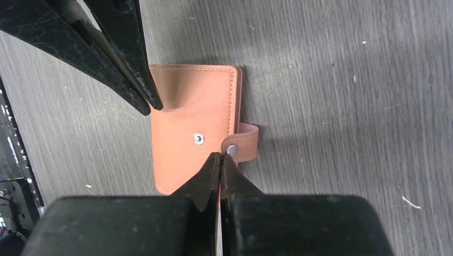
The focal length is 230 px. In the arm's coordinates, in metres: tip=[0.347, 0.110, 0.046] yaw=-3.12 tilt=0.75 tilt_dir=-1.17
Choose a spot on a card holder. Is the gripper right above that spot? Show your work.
Card holder: pixel (197, 128)
Where the gripper would land: (235, 144)
Offset right in the image ≈ -0.023 m
Offset up in the image ≈ 0.015 m
Image right, in the arm's axes = (cos(yaw), sin(yaw)) = (cos(-3.12), sin(-3.12)) = (-1.000, -0.022)
Image up, in the arm's axes = (-sin(yaw), cos(yaw)) = (0.022, -1.000)
Move = offset right · image right + offset up · image up = -0.023 · (-1.000, -0.022) + 0.015 · (0.022, -1.000) = (0.023, -0.014) m
Target = tip + move = (0.347, 0.110) + (0.023, -0.014) = (0.370, 0.096) m
Distance to move = √(0.023² + (-0.014)²) = 0.027 m
Lined up (within 0.02 m)? 0.027 ≥ 0.02, so no
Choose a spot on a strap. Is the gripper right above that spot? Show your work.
Strap: pixel (244, 138)
Where the gripper would land: (235, 144)
Offset right in the image ≈ 0.013 m
Offset up in the image ≈ 0.011 m
Image right, in the arm's axes = (cos(yaw), sin(yaw)) = (cos(-3.12), sin(-3.12)) = (-1.000, -0.022)
Image up, in the arm's axes = (-sin(yaw), cos(yaw)) = (0.022, -1.000)
Move = offset right · image right + offset up · image up = 0.013 · (-1.000, -0.022) + 0.011 · (0.022, -1.000) = (-0.013, -0.011) m
Target = tip + move = (0.347, 0.110) + (-0.013, -0.011) = (0.334, 0.099) m
Distance to move = √((-0.013)² + (-0.011)²) = 0.017 m
Lined up (within 0.02 m)? 0.017 < 0.02, so yes
